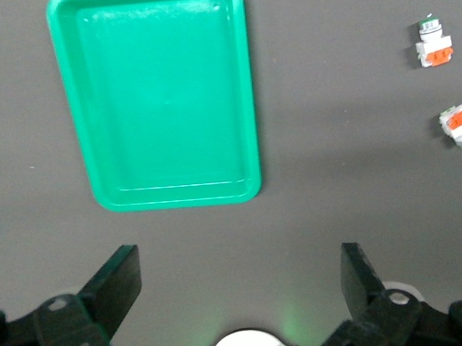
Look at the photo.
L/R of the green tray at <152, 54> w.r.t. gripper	Left.
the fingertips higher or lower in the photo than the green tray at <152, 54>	Lower.
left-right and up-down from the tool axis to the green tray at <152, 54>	15.2 centimeters left / 15.1 centimeters up.
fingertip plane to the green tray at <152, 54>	35.1 centimeters.
